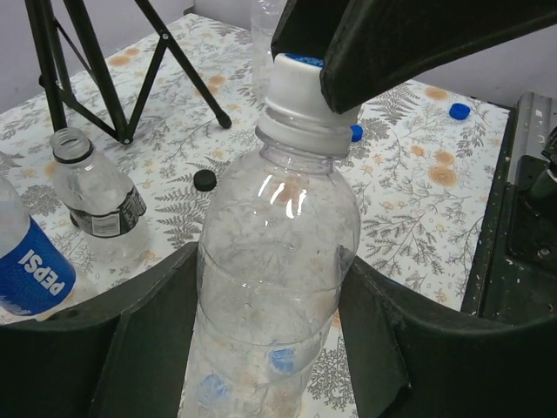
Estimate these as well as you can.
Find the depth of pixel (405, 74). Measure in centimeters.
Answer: Roughly 9.2 centimeters from the viewpoint.
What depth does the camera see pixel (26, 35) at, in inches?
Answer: Close to 21.1 inches.
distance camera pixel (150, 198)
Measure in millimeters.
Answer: The depth is 435 millimeters.
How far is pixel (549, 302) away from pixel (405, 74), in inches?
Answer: Close to 15.8 inches.
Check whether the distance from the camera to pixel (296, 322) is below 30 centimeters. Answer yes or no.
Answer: Yes
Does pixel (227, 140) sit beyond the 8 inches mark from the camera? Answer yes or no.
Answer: Yes
